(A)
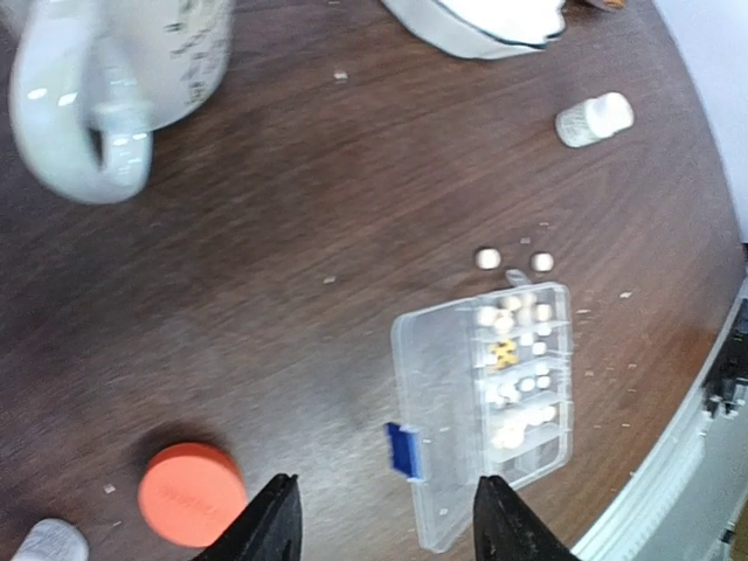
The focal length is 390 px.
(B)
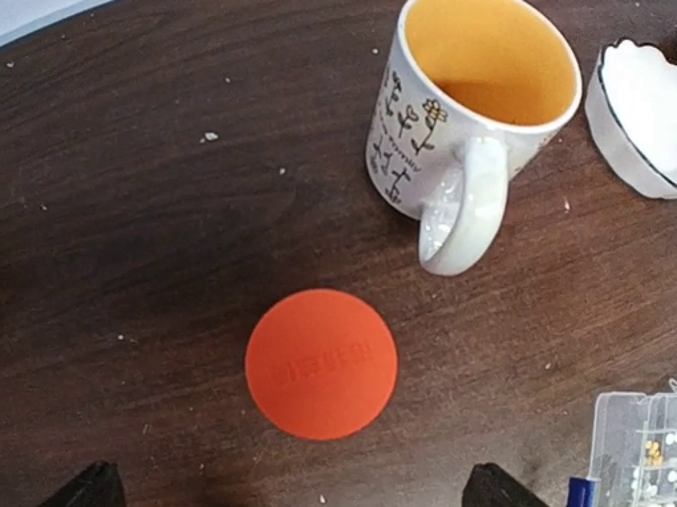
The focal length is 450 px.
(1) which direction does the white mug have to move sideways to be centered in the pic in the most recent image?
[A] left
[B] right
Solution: A
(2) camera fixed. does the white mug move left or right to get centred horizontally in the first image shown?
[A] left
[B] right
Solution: B
